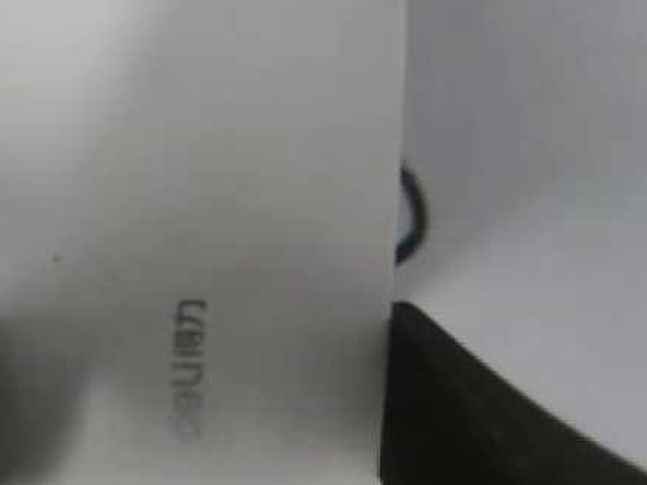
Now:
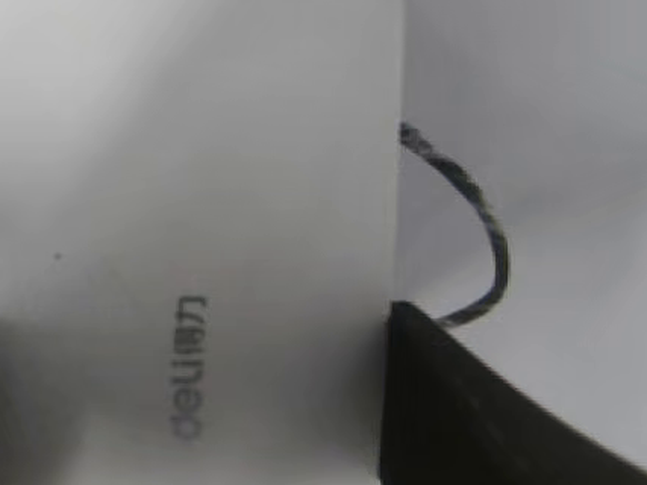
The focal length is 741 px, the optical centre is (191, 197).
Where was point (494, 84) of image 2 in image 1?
[473, 24]
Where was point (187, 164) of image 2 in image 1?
[124, 142]
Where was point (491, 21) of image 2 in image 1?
out of view
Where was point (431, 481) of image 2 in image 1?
on the gripper
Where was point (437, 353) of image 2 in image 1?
on the gripper
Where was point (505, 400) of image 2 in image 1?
on the gripper
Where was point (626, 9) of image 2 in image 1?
out of view
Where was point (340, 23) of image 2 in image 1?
out of view
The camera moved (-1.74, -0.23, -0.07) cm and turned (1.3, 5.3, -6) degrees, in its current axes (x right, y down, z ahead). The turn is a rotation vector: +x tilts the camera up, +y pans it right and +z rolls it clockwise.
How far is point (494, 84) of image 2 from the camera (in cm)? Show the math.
Match in image 1: (473, 24)
Lens distortion: small
With the camera's turn undone = (473, 24) rotated by (-1.3, -5.3, 6) degrees = (411, 72)
Parallax in x = 411 - 494 = -83 px
Pixels from centre = 411 - 191 = 220 px
Depth = (focal length * move right - pixels from centre * move ahead) / parallax = (741 * (-1.74) - 220 * (-0.07)) / (-83) = (-1289.34 - (-15.4)) / (-83) = -1273.94 / (-83) = 15.3 cm
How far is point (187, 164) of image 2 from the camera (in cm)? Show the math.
Match in image 1: (124, 142)
Lens distortion: small
With the camera's turn undone = (124, 142) rotated by (-1.3, -5.3, 6) degrees = (60, 148)
Parallax in x = 60 - 187 = -127 px
Pixels from centre = 60 - 191 = -131 px
Depth = (focal length * move right - pixels from centre * move ahead) / parallax = (741 * (-1.74) - (-131) * (-0.07)) / (-127) = (-1289.34 - 9.17) / (-127) = -1298.51 / (-127) = 10.2 cm
